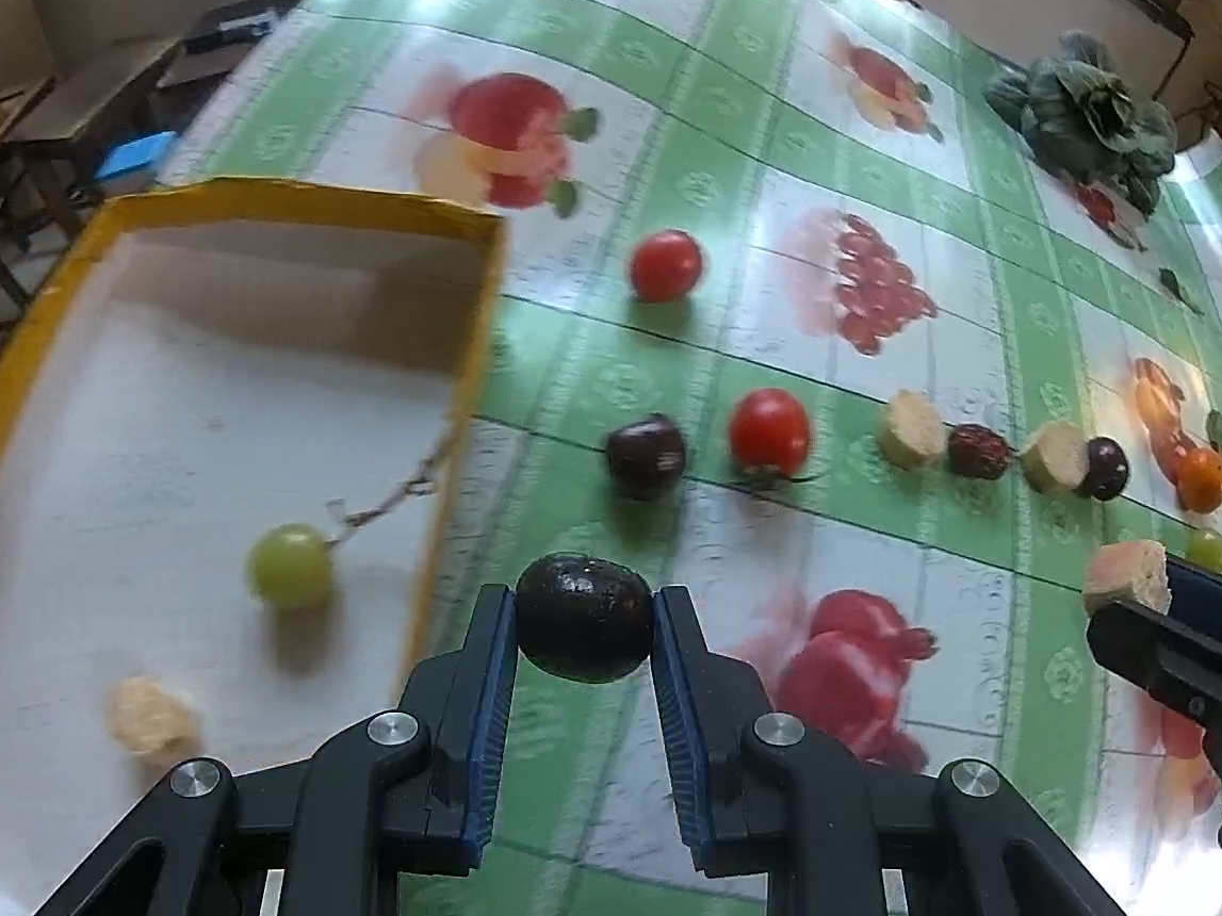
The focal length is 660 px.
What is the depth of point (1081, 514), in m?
0.236
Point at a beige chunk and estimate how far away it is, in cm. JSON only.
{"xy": [152, 718], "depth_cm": 15.5}
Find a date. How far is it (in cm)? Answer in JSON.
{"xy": [980, 452], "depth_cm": 22.8}
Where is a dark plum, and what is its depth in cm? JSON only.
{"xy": [586, 631], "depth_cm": 11.2}
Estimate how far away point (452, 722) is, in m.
0.081
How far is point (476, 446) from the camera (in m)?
0.233
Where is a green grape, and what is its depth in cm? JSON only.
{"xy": [288, 569], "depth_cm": 17.8}
